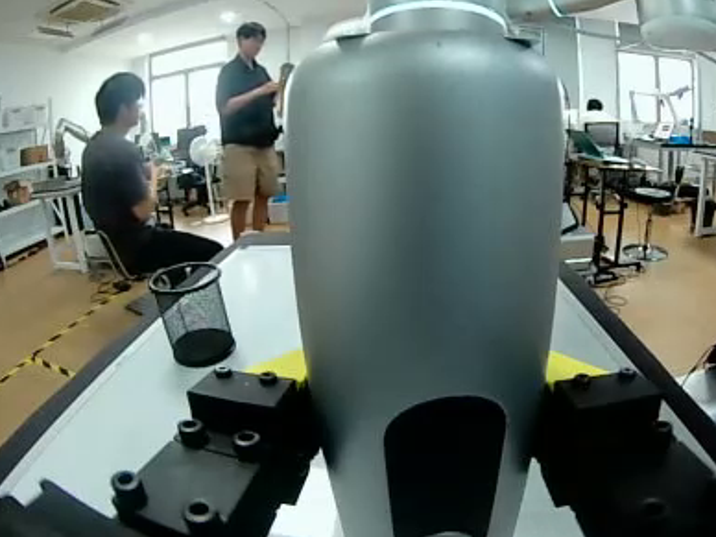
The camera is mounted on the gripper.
distant one of point (207, 216), the probe at (423, 181): Point (207, 216)
point (488, 165) camera range: 0.06 meters
the probe at (423, 181) to point (694, 178) straight line: 4.86 meters
true distance point (207, 216) to point (211, 98): 2.07 meters
camera range to point (211, 98): 5.31 meters
depth to point (694, 178): 3.07 meters
deeper object, point (713, 159) vs point (661, 229): Point (661, 229)
